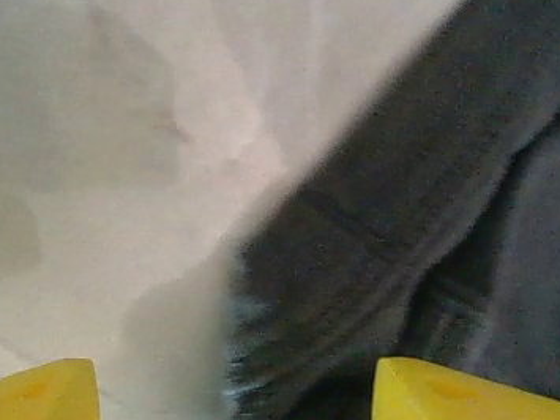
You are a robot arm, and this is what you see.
left shift needed to align gripper with the dark cloth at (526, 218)? True or false?
=> false
In the direction the gripper is pointing, how far off is the dark cloth in mm? No need to be exact.
=> 56 millimeters
